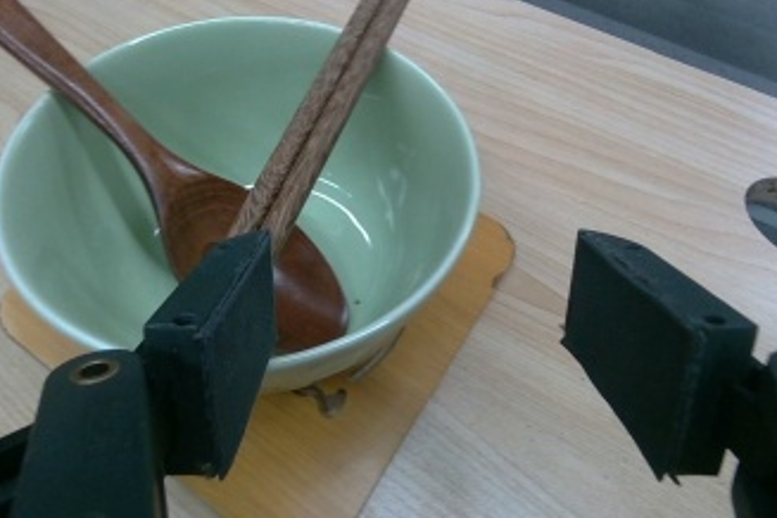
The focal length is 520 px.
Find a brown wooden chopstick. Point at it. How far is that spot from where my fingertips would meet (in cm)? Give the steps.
Where the fingertips would meet: at (419, 262), depth ≈ 11.2 cm
Brown wooden chopstick: at (276, 198), depth ≈ 13.2 cm
Forward = object depth - fingertip depth = 13.2 - 11.2 = 2.0 cm
Right of the fingertips ≈ -3.5 cm
Down from the fingertips ≈ -1.5 cm
Total distance = √(forward² + right² + down²) = √(2.0² + (-3.5)² + (-1.5)²) = 4.3 cm
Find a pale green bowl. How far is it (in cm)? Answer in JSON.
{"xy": [210, 79], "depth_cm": 17.4}
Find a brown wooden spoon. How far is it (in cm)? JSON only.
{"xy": [196, 200], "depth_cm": 15.2}
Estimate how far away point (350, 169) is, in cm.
18.6
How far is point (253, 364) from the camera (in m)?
0.081
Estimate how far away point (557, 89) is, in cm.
26.7
